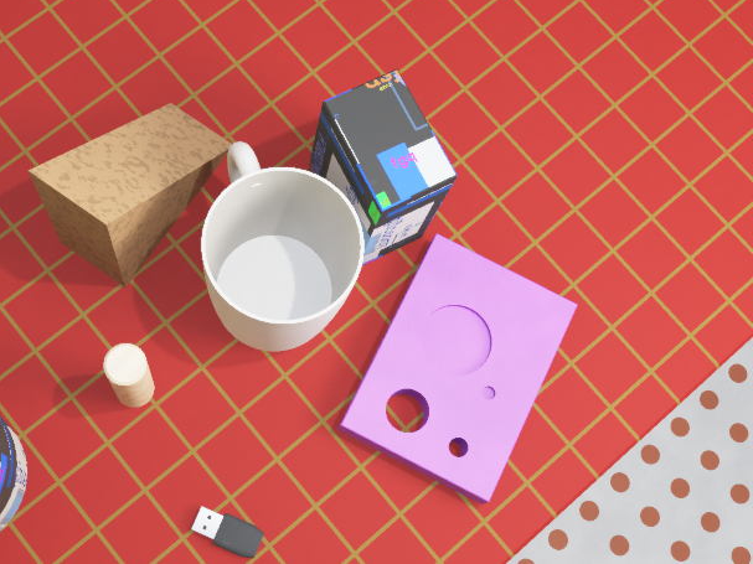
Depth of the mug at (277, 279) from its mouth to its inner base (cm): 8.9 cm
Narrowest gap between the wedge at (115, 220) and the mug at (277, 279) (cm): 1.4 cm
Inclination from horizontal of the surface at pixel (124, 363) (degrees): 0 degrees
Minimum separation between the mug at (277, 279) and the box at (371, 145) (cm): 0.8 cm
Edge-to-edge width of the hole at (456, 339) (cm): 3.6 cm
